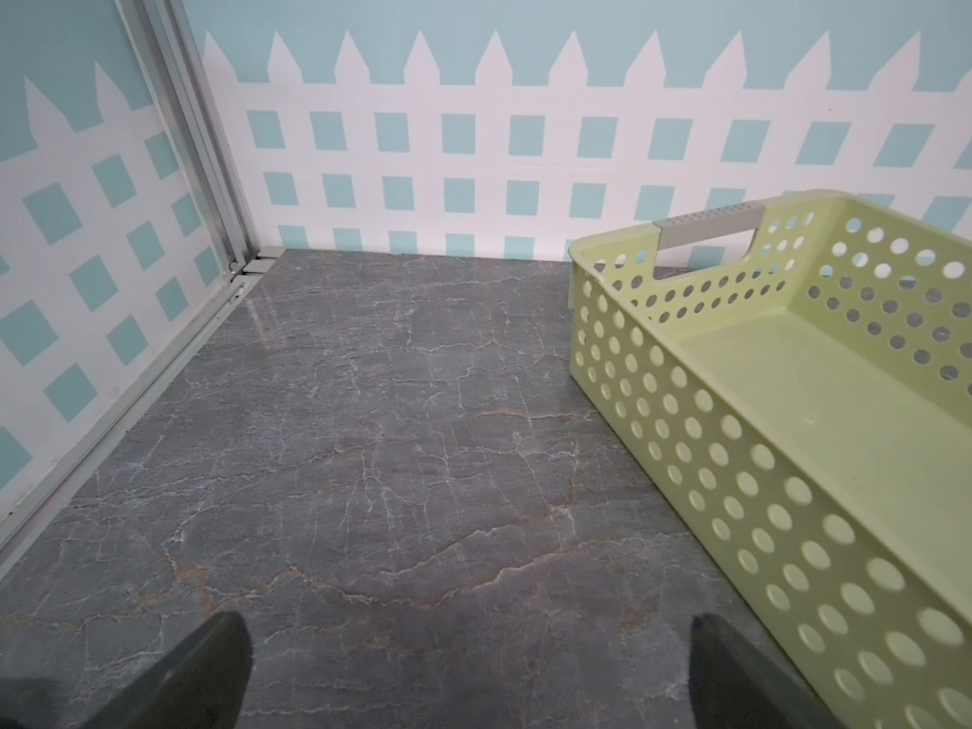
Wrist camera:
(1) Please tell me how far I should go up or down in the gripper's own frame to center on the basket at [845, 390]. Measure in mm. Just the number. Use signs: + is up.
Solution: -40
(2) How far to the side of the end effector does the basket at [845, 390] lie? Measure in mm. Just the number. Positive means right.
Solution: +242
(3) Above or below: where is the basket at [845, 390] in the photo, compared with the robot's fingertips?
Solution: above
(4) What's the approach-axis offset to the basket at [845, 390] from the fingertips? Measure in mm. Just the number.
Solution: 185
